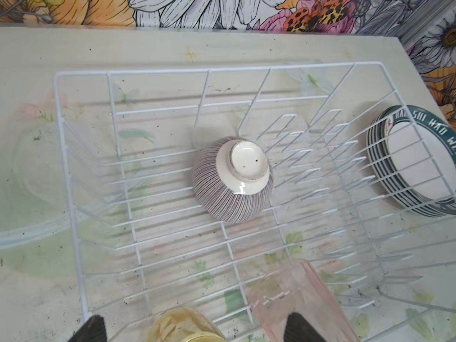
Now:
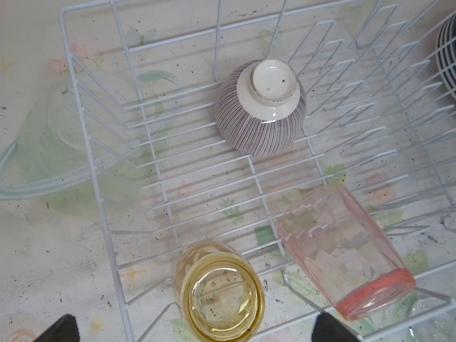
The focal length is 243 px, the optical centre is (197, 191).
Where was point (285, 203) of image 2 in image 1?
[252, 267]
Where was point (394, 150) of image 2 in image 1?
[340, 222]
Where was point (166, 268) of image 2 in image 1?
[134, 336]
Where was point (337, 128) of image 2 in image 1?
[295, 199]
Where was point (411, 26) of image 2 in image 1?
[348, 120]
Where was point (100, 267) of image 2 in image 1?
[58, 336]
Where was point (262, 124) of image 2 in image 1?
[237, 196]
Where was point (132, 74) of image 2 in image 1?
[112, 129]
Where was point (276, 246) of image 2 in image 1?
[245, 312]
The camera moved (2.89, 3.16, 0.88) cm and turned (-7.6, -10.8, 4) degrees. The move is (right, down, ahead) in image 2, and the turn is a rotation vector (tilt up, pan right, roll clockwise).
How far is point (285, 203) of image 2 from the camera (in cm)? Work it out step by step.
Same point in image 1: (252, 267)
Lens distortion: small, but non-square pixels can throw off triangulation
Depth: about 31.2 cm
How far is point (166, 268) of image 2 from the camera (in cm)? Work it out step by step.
Same point in image 1: (134, 336)
Lens distortion: small, but non-square pixels can throw off triangulation
Depth: about 29.0 cm
